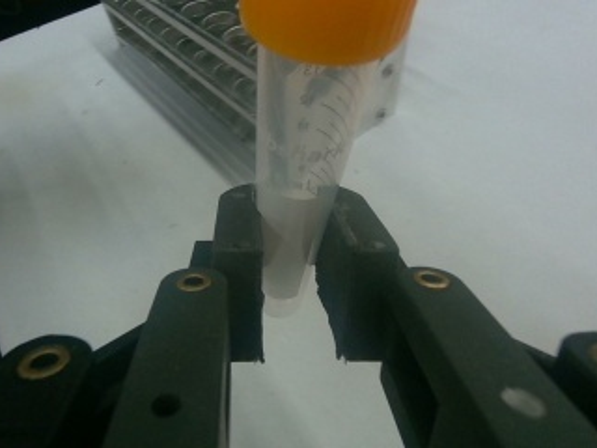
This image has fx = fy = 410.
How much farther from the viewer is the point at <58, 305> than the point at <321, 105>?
by 0.139 m
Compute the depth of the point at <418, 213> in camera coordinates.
0.226 m, roughly.
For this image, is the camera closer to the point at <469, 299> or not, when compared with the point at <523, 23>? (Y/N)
Y
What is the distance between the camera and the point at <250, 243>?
The camera is 0.079 m from the point at <250, 243>.
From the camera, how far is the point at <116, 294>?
The camera is 0.203 m from the point at <116, 294>.
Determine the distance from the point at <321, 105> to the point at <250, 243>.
0.031 m or so.
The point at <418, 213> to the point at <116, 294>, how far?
About 0.166 m.
